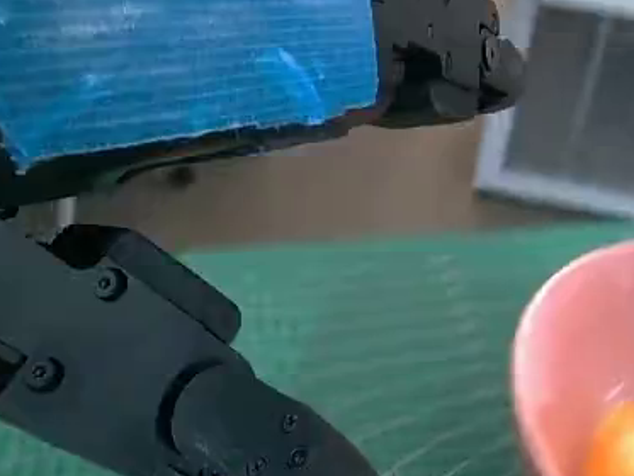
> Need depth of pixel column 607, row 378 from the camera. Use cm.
33.1 cm, roughly.
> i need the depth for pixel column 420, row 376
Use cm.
The depth is 36.8 cm.
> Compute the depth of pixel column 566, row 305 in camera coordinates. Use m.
Estimated at 0.303 m.
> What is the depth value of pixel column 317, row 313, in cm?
Pixel column 317, row 313 sits about 40.3 cm away.
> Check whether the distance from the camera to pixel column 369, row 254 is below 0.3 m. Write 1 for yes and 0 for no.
0
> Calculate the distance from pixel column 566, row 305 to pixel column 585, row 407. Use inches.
It comes to 2.2 in.
